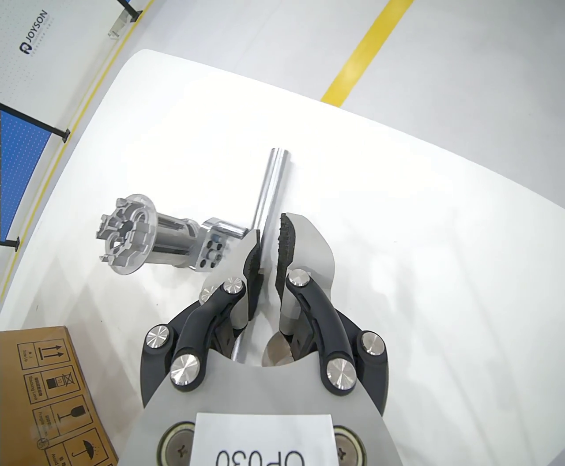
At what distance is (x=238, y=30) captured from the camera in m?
1.197

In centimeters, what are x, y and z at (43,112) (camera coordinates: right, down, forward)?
(-211.8, -105.1, 180.6)

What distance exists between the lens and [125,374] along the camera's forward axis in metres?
0.200

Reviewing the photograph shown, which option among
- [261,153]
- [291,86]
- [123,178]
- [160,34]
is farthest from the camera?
[160,34]

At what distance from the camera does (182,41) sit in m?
1.415

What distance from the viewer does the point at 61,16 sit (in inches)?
59.65

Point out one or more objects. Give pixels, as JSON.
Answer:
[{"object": "slim metal rod", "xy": [271, 190]}]

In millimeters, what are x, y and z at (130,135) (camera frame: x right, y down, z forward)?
(-188, -119, 279)

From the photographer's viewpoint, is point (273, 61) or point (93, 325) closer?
point (93, 325)

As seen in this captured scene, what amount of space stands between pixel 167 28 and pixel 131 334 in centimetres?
220.9

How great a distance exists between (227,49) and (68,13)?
168.2cm

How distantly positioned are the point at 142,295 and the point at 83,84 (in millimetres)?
2788

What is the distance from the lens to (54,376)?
20.3 centimetres

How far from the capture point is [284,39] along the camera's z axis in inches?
40.63

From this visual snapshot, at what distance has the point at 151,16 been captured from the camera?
5.595ft

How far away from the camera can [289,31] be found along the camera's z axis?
1.027 meters

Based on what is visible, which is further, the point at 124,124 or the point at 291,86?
the point at 291,86

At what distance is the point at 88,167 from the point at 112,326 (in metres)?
0.244
